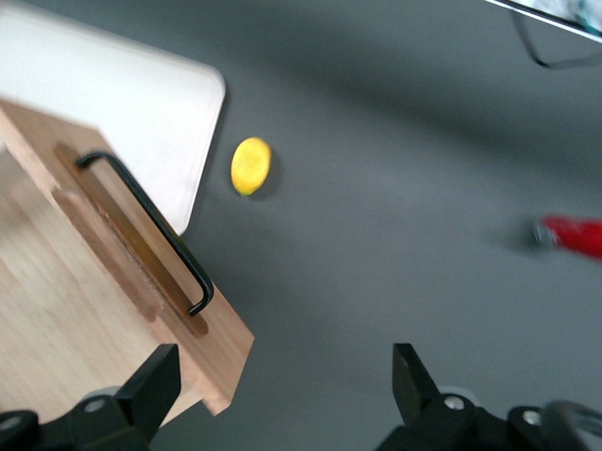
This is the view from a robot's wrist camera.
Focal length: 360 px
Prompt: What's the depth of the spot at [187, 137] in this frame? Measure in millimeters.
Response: 564 millimetres

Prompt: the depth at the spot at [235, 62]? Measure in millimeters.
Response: 552 millimetres

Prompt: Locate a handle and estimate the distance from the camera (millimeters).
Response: [157, 218], 238 millimetres

